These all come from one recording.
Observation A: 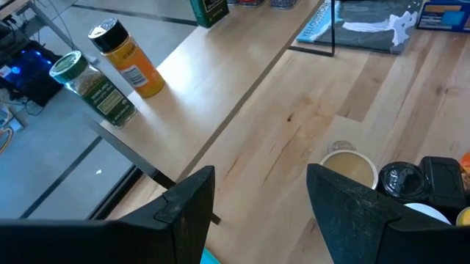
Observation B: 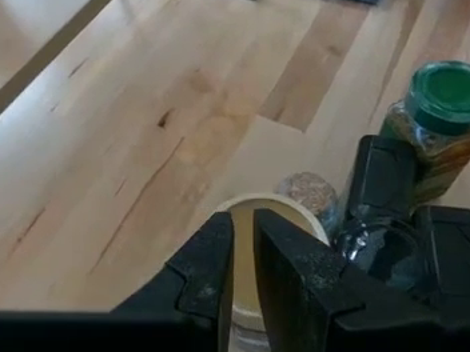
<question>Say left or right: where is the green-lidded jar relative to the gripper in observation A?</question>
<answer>left</answer>
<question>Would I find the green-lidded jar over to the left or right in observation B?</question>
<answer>right</answer>
